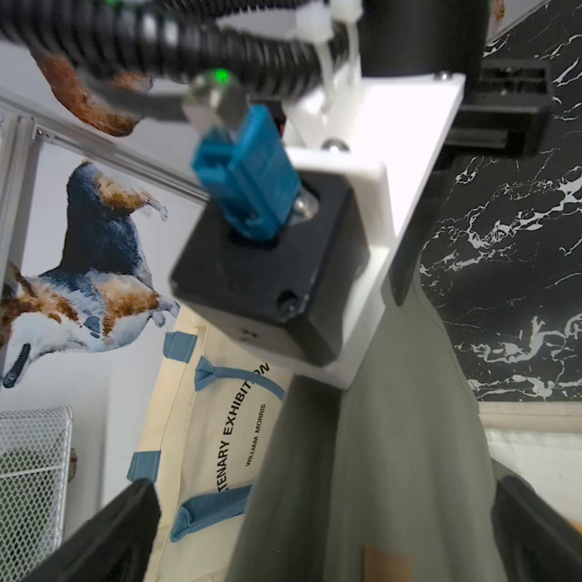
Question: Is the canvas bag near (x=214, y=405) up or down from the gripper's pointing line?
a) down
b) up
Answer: a

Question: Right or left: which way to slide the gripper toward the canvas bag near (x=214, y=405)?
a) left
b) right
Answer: a

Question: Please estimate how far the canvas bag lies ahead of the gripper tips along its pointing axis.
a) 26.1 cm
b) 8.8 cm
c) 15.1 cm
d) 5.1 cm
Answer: a

